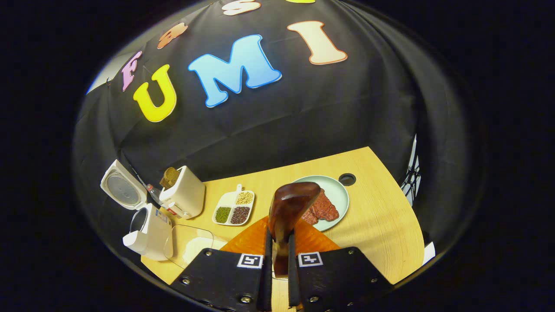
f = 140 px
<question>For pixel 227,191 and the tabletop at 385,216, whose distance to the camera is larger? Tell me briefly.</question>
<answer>Looks like pixel 227,191.</answer>
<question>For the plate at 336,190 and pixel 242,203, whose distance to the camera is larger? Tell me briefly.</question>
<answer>Looks like pixel 242,203.</answer>
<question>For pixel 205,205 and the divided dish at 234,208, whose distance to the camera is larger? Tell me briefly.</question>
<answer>Looks like pixel 205,205.</answer>
